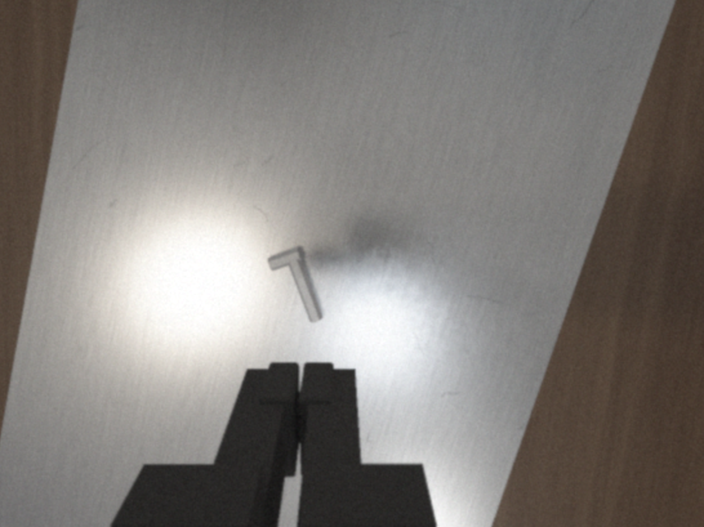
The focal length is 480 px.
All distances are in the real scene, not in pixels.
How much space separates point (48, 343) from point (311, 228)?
145 mm

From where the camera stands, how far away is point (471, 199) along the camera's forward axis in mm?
230

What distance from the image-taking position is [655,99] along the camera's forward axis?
224 mm

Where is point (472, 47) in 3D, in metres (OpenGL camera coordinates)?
(0.055, 0.098, -0.220)

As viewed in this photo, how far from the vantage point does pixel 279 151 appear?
227mm

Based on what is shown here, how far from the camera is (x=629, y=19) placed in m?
0.22

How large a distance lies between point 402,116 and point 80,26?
153mm

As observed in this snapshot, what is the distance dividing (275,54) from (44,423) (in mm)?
218

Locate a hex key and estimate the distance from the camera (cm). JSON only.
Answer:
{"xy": [299, 280], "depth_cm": 23.0}

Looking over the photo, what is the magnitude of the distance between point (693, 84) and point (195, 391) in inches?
10.94

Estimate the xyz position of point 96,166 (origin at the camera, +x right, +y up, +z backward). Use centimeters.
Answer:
(-12.2, 4.6, -22.8)

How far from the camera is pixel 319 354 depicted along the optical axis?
0.24m

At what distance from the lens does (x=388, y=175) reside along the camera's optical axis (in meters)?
0.23

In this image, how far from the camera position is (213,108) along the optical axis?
224mm

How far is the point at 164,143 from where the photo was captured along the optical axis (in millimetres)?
226
